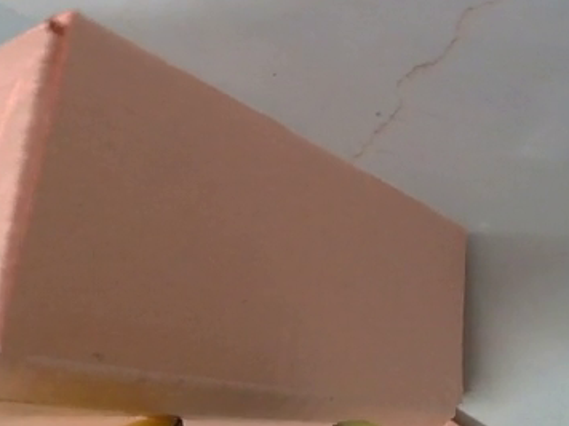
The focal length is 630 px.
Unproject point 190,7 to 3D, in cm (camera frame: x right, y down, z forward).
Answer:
(-3.4, -7.4, 22.4)

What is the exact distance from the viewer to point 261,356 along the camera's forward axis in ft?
0.287

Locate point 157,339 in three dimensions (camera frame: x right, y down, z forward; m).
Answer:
(-0.015, 0.015, 0.074)

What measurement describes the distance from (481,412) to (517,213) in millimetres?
44

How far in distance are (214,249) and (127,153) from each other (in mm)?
18

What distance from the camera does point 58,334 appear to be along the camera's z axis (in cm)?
6.4

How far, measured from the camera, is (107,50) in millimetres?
71

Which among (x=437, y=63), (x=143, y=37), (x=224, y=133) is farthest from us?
(x=143, y=37)

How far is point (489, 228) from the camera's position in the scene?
14.2cm

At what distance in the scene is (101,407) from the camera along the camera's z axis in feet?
0.232

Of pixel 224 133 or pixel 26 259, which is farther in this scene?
pixel 224 133

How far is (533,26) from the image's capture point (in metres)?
0.143

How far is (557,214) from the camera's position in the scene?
133 millimetres

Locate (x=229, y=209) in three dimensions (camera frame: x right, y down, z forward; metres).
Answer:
(-0.008, 0.000, 0.085)

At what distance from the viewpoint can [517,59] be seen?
0.473 ft

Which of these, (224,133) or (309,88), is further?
(309,88)

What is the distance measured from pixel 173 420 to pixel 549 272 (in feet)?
0.280

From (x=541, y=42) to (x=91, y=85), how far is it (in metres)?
0.108

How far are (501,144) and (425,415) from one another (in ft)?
0.202

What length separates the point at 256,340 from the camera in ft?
0.284

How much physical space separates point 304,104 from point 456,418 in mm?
94

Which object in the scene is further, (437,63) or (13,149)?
(437,63)

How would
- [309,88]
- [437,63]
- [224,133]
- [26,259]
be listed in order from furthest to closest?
[309,88] → [437,63] → [224,133] → [26,259]
